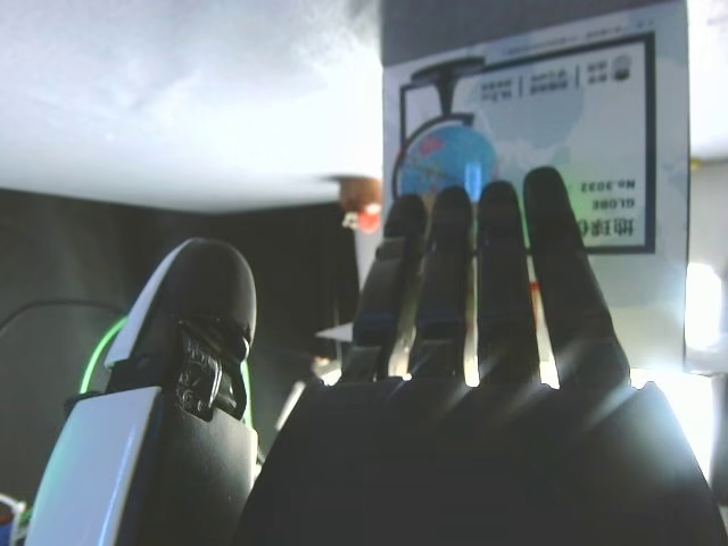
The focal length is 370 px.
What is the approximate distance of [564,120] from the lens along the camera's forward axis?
0.173 meters

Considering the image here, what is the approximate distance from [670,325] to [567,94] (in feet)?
0.379

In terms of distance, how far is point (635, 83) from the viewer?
0.161 meters

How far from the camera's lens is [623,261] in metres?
0.168

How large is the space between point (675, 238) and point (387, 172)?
142 millimetres

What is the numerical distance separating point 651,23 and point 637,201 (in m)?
0.077

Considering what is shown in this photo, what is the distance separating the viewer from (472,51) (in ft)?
0.616

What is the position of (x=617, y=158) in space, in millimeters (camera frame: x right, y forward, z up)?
(105, 167, 57)

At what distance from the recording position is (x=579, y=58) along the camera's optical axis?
0.554 feet

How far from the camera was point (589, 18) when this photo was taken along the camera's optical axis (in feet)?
0.544

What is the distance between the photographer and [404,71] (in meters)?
0.203

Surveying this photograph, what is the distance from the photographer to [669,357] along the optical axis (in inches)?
6.45

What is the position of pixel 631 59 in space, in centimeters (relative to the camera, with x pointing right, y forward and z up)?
(10.9, 16.1, 9.9)

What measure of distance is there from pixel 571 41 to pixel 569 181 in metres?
0.064

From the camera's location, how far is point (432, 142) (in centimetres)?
19.8

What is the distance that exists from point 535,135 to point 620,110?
0.037 m

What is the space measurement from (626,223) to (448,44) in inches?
4.87

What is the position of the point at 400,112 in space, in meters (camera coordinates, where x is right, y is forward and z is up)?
(0.009, 0.205, 0.095)
